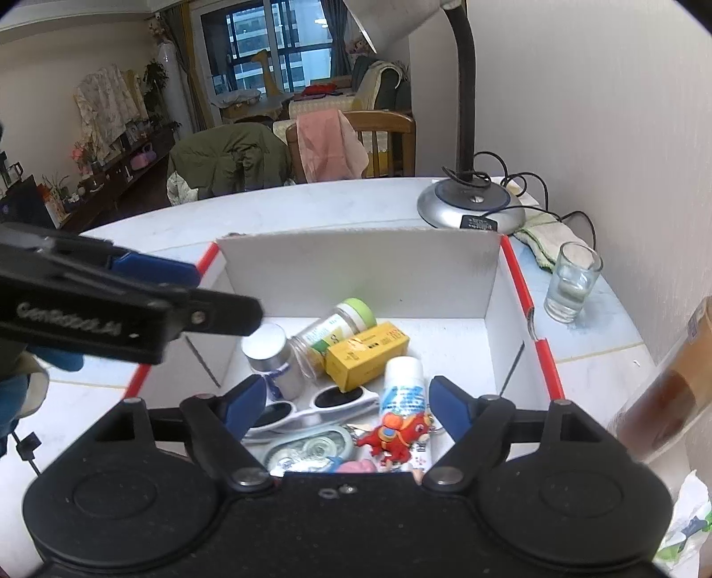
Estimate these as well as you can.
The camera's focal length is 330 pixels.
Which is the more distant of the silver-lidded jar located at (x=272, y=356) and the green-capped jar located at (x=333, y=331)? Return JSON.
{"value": "green-capped jar"}
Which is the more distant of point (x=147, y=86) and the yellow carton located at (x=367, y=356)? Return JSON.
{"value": "point (x=147, y=86)"}
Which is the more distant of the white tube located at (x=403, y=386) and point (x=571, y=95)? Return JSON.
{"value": "point (x=571, y=95)"}
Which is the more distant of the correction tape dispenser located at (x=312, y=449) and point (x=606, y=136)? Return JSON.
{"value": "point (x=606, y=136)"}
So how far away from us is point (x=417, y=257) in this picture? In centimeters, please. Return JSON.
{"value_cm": 30.3}
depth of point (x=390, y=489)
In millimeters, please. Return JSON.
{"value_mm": 53}
